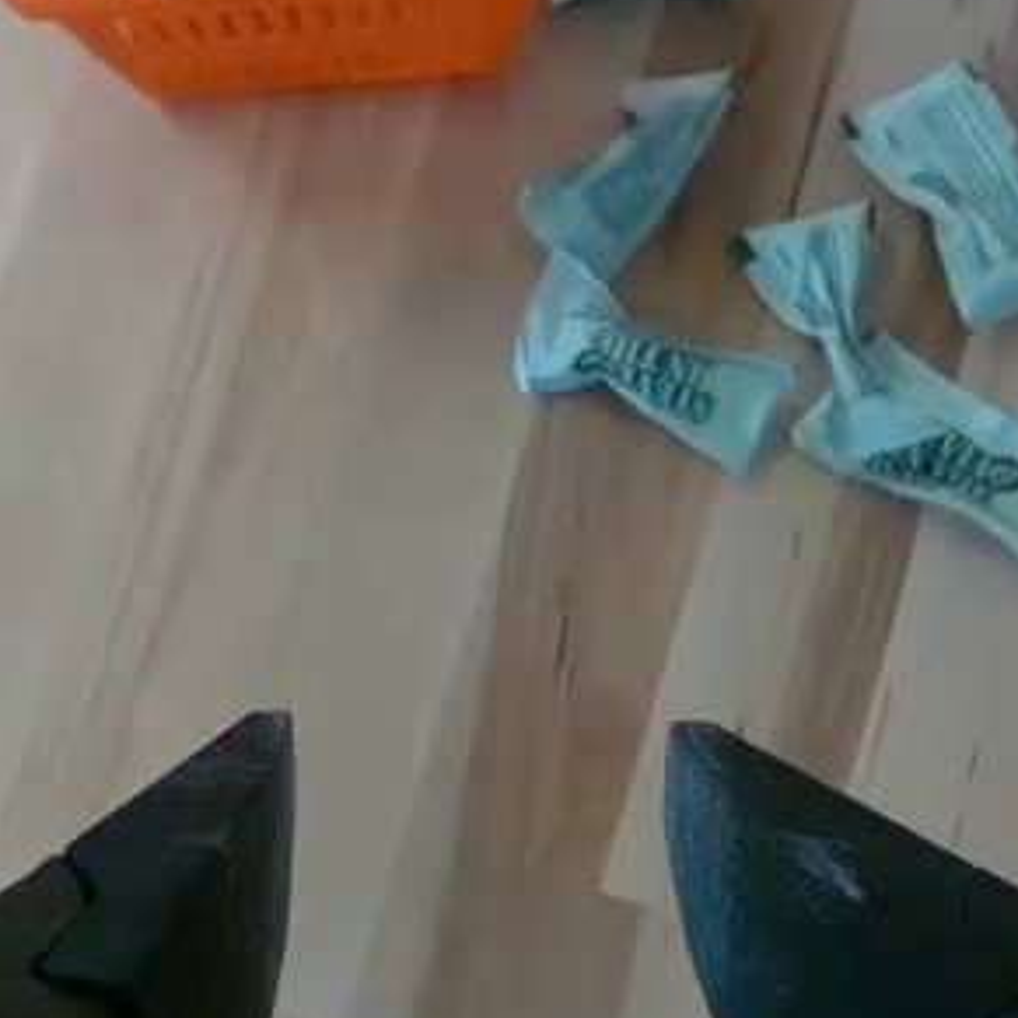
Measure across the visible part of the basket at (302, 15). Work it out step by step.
Physical size ≈ 9.6 cm
Edges: (57, 20), (526, 20)
Size in pixels = 526 − 57 = 469 px
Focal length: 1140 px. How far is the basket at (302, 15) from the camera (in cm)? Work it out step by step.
Depth = focal length × physical size / size in pixels = 1140 × 9.6 / 469 = 23.3 cm
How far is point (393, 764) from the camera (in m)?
0.250
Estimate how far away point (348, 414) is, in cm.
26.1
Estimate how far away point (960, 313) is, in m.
0.246
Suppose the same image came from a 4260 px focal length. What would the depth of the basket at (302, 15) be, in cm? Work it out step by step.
Depth = focal length × physical size / size in pixels = 4260 × 9.6 / 469 = 87.2 cm
